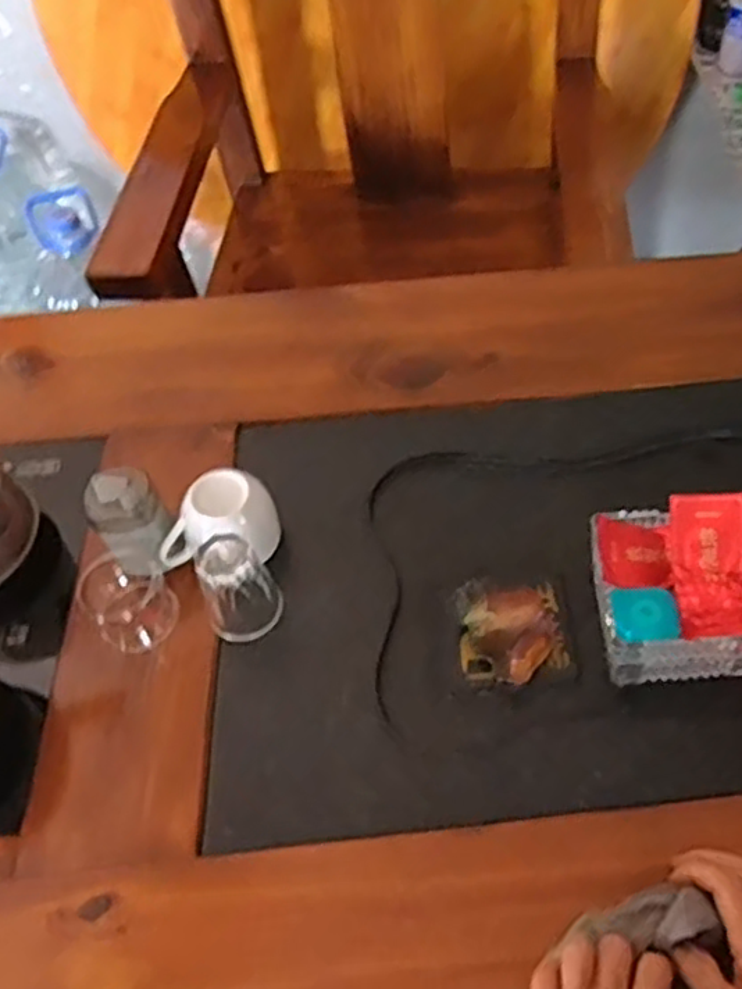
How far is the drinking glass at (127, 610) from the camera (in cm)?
67.3
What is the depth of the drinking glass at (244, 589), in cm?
66.3
